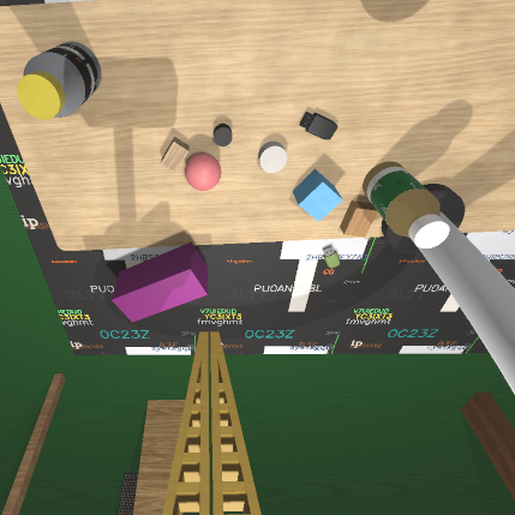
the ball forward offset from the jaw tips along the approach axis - 25.3 cm
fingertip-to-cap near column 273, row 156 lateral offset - right by 7.2 cm
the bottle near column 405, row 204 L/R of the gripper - right
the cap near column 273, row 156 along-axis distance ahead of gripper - 27.7 cm
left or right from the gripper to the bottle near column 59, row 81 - left
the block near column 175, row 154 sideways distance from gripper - left by 3.3 cm
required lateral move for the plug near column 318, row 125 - right
